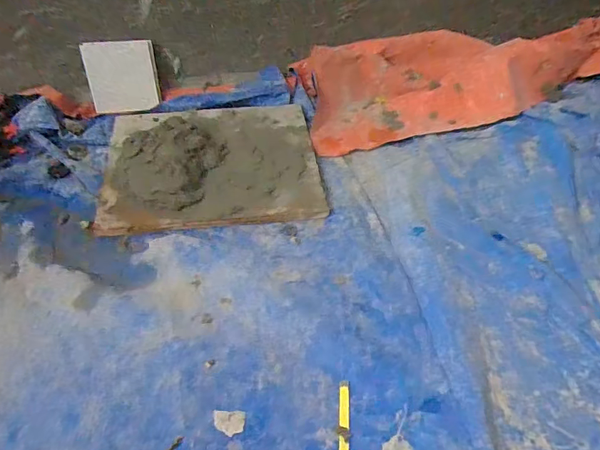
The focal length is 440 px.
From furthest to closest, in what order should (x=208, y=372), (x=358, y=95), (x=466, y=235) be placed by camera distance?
(x=358, y=95) → (x=466, y=235) → (x=208, y=372)

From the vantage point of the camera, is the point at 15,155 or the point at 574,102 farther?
the point at 574,102

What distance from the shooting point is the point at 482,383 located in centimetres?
63.4

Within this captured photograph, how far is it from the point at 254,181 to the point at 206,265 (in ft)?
0.761

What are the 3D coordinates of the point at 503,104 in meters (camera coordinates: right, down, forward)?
(0.460, -0.271, 1.010)

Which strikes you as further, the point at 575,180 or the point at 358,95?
the point at 358,95

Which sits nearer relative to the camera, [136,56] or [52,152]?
[52,152]

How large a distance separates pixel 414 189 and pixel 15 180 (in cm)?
83.6

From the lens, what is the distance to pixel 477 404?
61.1 cm

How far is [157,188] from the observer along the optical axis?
82.8cm

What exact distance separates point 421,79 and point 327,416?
2.536 ft

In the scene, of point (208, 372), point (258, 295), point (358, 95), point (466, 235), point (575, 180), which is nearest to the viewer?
point (208, 372)

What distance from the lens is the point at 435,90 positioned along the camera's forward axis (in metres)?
1.030

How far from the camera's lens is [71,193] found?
0.880 meters

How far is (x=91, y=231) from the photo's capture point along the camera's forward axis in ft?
2.591

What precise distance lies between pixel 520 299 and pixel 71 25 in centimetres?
105.9

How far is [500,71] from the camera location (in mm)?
1020

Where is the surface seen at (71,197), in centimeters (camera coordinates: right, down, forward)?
(-45.4, -5.5, 87.4)

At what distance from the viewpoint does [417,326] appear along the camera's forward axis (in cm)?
69.0

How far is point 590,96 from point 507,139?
30.3 centimetres

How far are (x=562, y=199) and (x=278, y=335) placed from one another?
0.613 meters

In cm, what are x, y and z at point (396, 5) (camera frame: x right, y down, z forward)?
(23.1, -52.8, 107.3)

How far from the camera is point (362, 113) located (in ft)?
3.370
